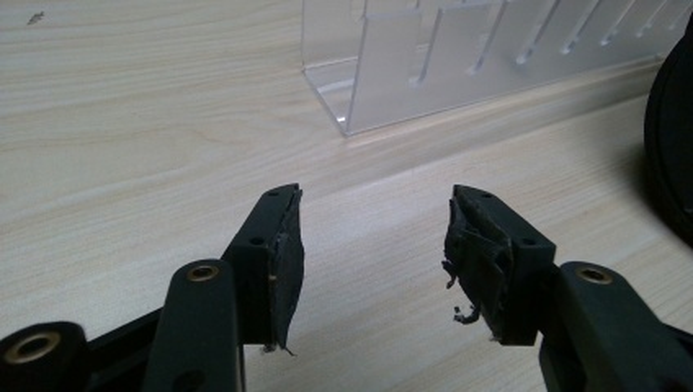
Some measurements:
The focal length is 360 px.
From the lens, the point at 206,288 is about 6.4 centimetres away.
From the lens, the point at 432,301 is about 14.9 centimetres away.
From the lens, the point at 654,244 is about 18.1 centimetres away.
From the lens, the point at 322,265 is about 15.2 centimetres away.
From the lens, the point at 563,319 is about 6.5 centimetres away.
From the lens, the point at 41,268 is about 13.7 centimetres away.
